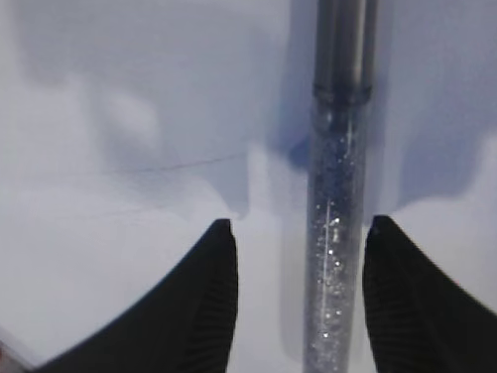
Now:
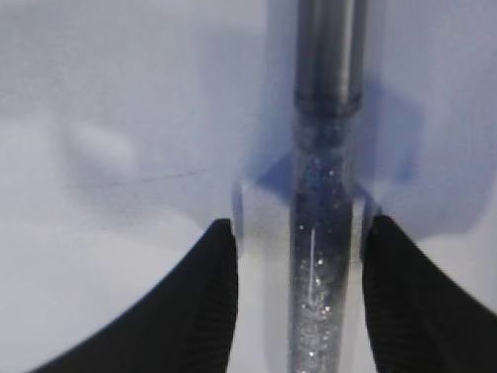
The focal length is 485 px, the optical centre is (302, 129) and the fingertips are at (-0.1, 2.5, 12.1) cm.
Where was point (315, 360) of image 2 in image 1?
[329, 334]
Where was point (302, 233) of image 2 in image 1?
[318, 212]
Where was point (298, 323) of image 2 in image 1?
[313, 298]
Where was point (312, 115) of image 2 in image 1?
[329, 104]
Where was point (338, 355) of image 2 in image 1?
[350, 330]
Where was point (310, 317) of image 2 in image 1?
[325, 292]
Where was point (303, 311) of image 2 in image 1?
[318, 286]
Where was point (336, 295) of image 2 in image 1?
[349, 271]
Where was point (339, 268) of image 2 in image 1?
[352, 245]
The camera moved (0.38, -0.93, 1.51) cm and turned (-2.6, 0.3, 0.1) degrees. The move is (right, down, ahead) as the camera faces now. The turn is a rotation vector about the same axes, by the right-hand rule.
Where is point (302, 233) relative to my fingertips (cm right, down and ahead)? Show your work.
Same point in image 1: (318, 212)
Lens distortion: small
With the camera's turn undone = (318, 212) rotated by (2.6, -0.3, -0.1) degrees = (315, 189)
Parallax in y = 189 - 233 = -44 px
Pixels from centre = 189 - 129 = 60 px
Depth = (focal length * move down - pixels from centre * move ahead) / parallax = (485 * (-0.93) - 60 * 1.51) / (-44) = (-451.05 - 90.6) / (-44) = -541.65 / (-44) = 12.3 cm
Right of the camera = (x - centre x) * depth / focal length = (302 - 302) * 12.3 / 485 = 0.0 cm
Down from the camera = (y - centre y) * depth / focal length = (233 - 129) * 12.3 / 485 = 2.6 cm
From the fingertips = (right, down, depth) - fingertips = (0.0, 2.6, 12.3) - (-0.1, 2.5, 12.1) = (0.1, 0.1, 0.2) cm
Would closing now pinch that exact spot? yes
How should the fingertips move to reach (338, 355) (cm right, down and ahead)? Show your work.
Same point in image 1: (350, 330)
Lens distortion: small
With the camera's turn undone = (350, 330) rotated by (2.6, -0.3, -0.1) degrees = (347, 304)
Parallax in y = 304 - 355 = -51 px
Pixels from centre = 304 - 129 = 175 px
Depth = (focal length * move down - pixels from centre * move ahead) / parallax = (485 * (-0.93) - 175 * 1.51) / (-51) = (-451.05 - 264.25) / (-51) = -715.3 / (-51) = 14.0 cm
Right of the camera = (x - centre x) * depth / focal length = (338 - 302) * 14.0 / 485 = 1.0 cm
Down from the camera = (y - centre y) * depth / focal length = (355 - 129) * 14.0 / 485 = 6.5 cm
From the fingertips = (right, down, depth) - fingertips = (1.0, 6.5, 14.0) - (-0.1, 2.5, 12.1) = (1.1, 4.0, 1.9) cm
Would closing now pinch that exact spot? no
